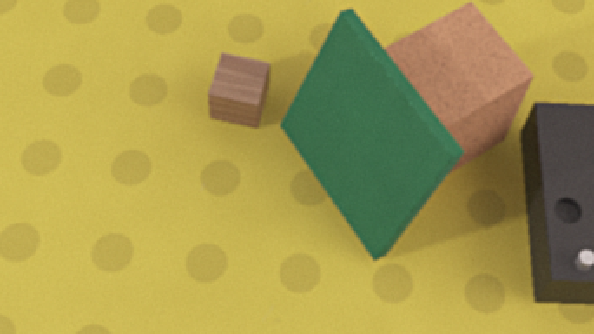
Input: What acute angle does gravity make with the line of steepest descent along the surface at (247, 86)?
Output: 90 deg
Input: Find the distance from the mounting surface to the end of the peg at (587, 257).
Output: 1 centimetre
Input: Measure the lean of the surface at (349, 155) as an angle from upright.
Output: 21 deg
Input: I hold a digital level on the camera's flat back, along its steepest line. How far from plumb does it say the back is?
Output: 65 deg
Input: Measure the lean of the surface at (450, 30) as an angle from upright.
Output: 90 deg
